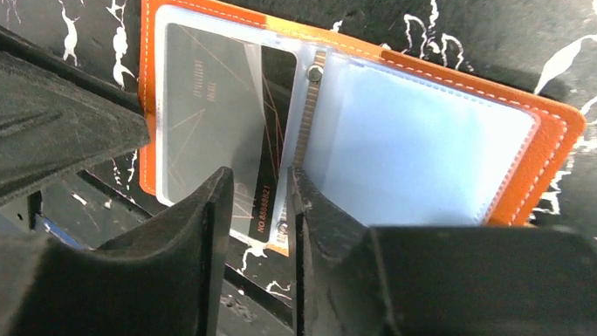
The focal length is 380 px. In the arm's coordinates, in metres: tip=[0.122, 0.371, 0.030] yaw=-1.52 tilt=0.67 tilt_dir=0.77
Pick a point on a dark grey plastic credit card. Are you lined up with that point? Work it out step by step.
Dark grey plastic credit card: pixel (213, 103)
Spot straight below the gripper: (259, 173)
Gap right in the picture ≈ -0.020 m
Gap up in the picture ≈ 0.027 m
Picture right, in the arm's axes = (cos(yaw), sin(yaw)) = (cos(-1.52), sin(-1.52)) = (0.051, -0.999)
Picture up, in the arm's axes = (-sin(yaw), cos(yaw)) = (0.999, 0.051)
Move = gap right · picture right + gap up · picture up = -0.020 · (0.051, -0.999) + 0.027 · (0.999, 0.051) = (0.026, 0.021) m
Target = tip + move = (0.122, 0.371) + (0.026, 0.021) = (0.148, 0.392) m
Length of the move = √(0.026² + 0.021²) = 0.033 m
Lined up (within 0.02 m)? 0.033 ≥ 0.02, so no
